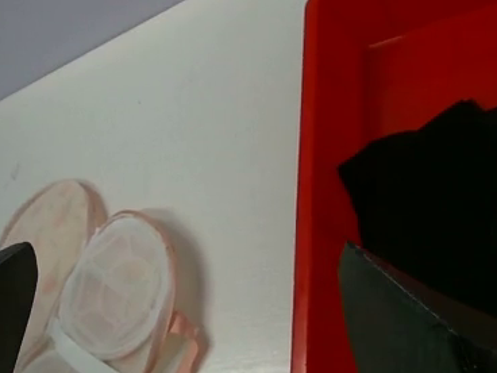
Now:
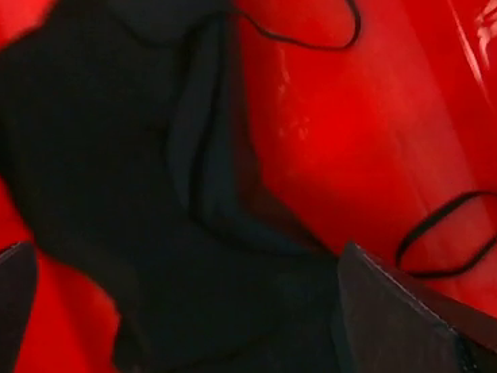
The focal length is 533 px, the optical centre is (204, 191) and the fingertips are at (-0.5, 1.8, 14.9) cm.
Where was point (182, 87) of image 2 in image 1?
out of view
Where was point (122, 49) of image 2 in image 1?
[479, 147]
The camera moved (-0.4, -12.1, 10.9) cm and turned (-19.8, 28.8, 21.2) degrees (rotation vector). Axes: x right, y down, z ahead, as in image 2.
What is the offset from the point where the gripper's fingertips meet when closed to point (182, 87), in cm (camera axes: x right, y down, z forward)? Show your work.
Same point in image 1: out of view, so can't triangulate
Depth ≈ 24.4 cm
Right of the camera = (x - centre x) * depth / focal length = (182 - 204) * 24.4 / 533 = -1.0 cm
Down from the camera = (y - centre y) * depth / focal length = (87 - 191) * 24.4 / 533 = -4.8 cm
Offset = (right, down, depth) - fingertips = (-1.0, -4.8, 24.4) - (-0.5, 1.8, 14.9) = (-0.5, -6.6, 9.5) cm
Would the fingertips close on that exact spot? no
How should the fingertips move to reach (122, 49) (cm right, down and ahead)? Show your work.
Same point in image 1: (479, 147)
Lens distortion: small
With the camera's turn undone = (479, 147) rotated by (19.8, -28.8, -21.2) degrees = (138, -87)
Shift in y = -87 - 49 = -136 px
Pixels from centre = -87 - 191 = -278 px
Depth = (focal length * move down - pixels from centre * move ahead) / shift = (533 * (-12.1) - (-278) * 10.9) / (-136) = (-6449.3 - (-3030.2)) / (-136) = -3419.1 / (-136) = 25.1 cm
Right of the camera = (x - centre x) * depth / focal length = (122 - 204) * 25.1 / 533 = -3.9 cm
Down from the camera = (y - centre y) * depth / focal length = (49 - 191) * 25.1 / 533 = -6.7 cm
Offset = (right, down, depth) - fingertips = (-3.9, -6.7, 25.1) - (-0.5, 1.8, 14.9) = (-3.4, -8.5, 10.2) cm
Would the fingertips close on that exact spot? no
